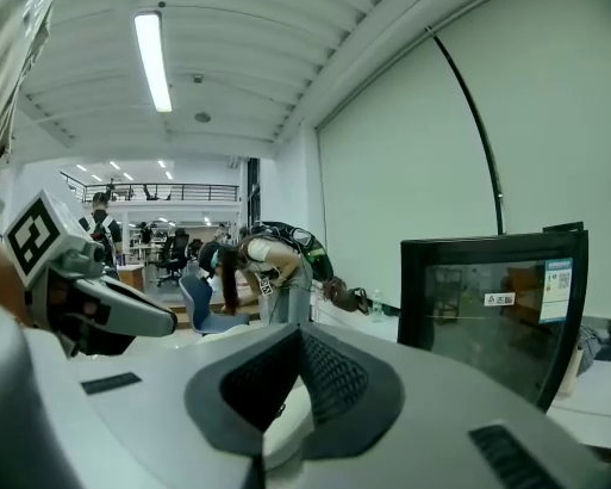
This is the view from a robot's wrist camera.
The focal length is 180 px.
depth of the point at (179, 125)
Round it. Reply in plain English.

The estimated depth of the point at (179, 125) from the camera is 2.1 meters.

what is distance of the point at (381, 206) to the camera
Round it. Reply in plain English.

Seen from the camera, the point at (381, 206) lies at a depth of 1.4 meters.

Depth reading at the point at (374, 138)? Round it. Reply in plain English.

In this image, the depth of the point at (374, 138) is roughly 1.4 meters.

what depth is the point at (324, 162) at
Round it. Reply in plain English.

The depth at the point at (324, 162) is 2.1 meters.

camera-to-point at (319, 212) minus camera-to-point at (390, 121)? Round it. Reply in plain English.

The offset in depth of the point at (319, 212) relative to the point at (390, 121) is 0.9 meters.

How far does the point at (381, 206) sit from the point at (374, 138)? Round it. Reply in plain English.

Going straight from the point at (374, 138) to the point at (381, 206) covers 0.6 meters.

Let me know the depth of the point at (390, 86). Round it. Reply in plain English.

The point at (390, 86) appears at a camera distance of 1.2 meters.

